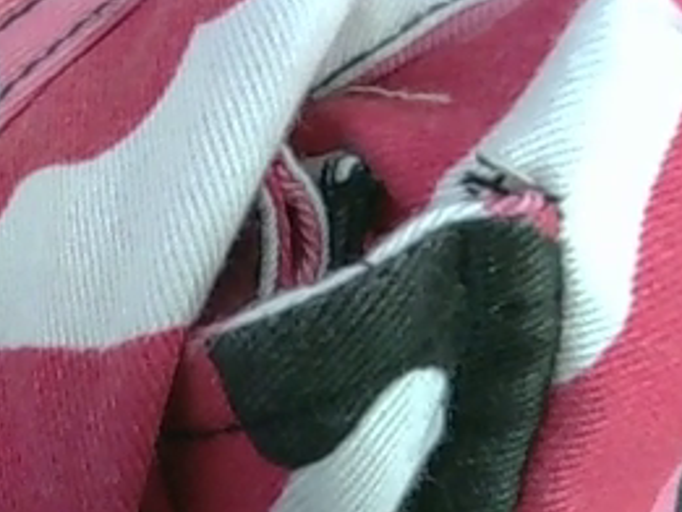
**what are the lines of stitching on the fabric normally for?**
Holding pieces of fabric together

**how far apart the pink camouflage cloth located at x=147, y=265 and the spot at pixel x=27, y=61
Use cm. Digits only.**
3.2

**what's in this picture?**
A close-up of crumpled twill fabric with a pink/red, white and black patchy pattern, with stitched seams and a folded flap or strap.

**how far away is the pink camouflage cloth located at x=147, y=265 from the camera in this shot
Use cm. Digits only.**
8.1

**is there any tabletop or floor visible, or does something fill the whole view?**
No, fabric fills the view

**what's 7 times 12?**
7 times 12 is 84.

